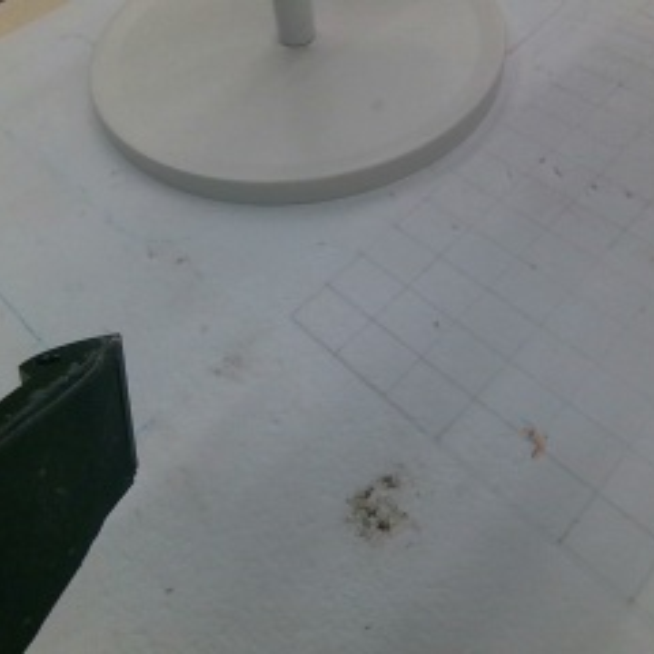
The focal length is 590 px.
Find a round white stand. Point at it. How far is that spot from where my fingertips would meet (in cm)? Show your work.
Where the fingertips would meet: at (404, 366), depth: about 11.4 cm
Round white stand: at (262, 123), depth: about 27.1 cm
Forward = object depth - fingertip depth = 27.1 - 11.4 = 15.7 cm
Right of the fingertips: about -5.2 cm
Down from the fingertips: about -10.1 cm
Distance = sqrt(forward^2 + right^2 + down^2) = sqrt(15.7^2 + (-5.2)^2 + (-10.1)^2) = 19.4 cm
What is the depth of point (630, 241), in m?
0.237
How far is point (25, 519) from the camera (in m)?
0.069
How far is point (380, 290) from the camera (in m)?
0.232
